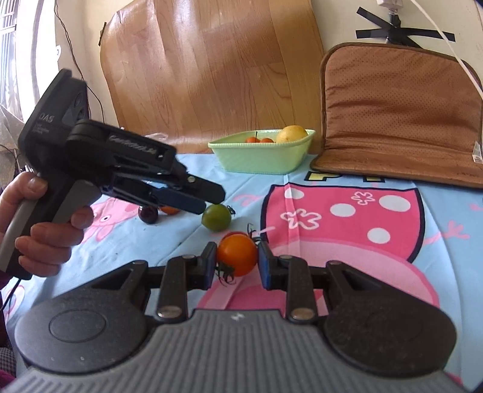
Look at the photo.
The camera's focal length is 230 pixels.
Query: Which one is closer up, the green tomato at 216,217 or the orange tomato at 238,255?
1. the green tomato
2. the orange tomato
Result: 2.
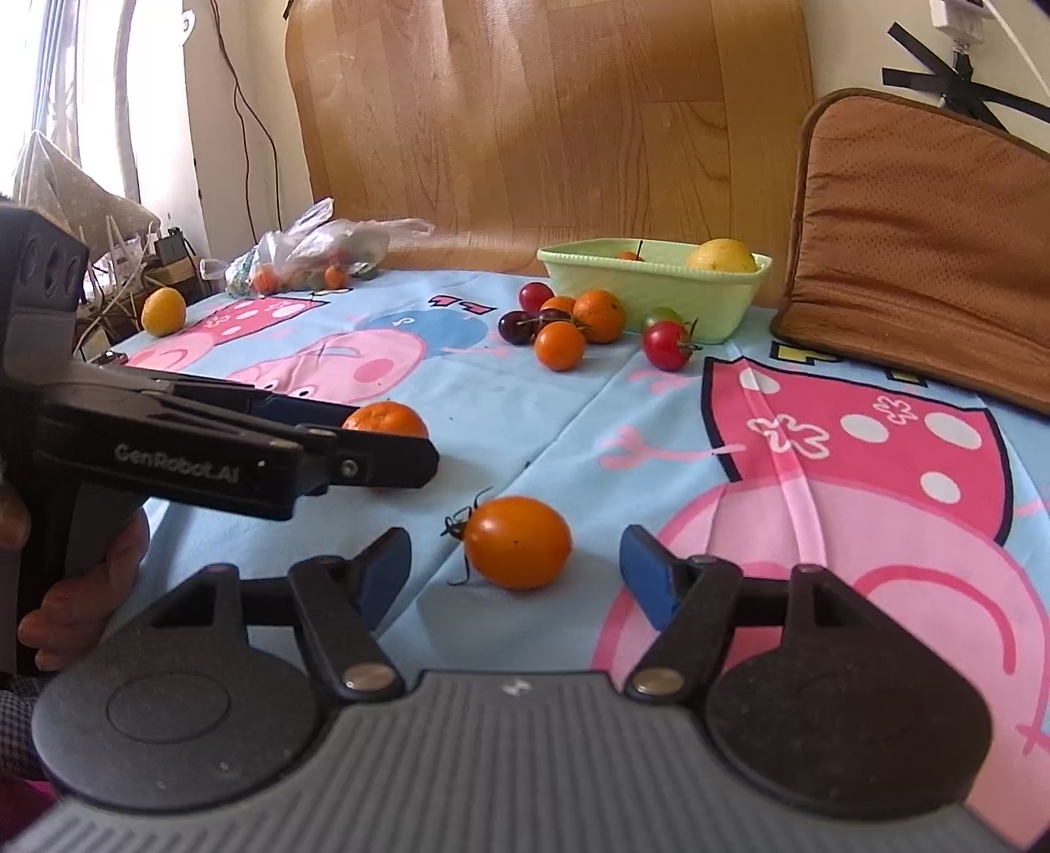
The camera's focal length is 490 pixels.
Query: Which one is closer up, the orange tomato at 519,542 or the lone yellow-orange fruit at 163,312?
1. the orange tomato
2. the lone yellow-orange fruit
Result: 1.
